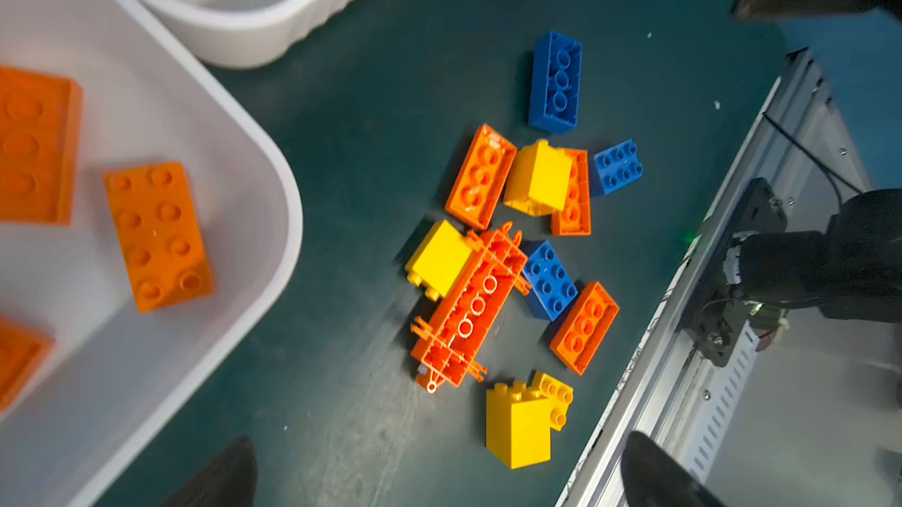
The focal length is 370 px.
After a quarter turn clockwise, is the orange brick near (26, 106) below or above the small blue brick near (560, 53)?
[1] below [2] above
2
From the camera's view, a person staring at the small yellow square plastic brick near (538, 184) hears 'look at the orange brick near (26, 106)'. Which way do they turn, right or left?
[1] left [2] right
1
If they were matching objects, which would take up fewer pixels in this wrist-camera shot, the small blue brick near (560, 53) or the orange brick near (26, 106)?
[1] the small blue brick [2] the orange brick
1
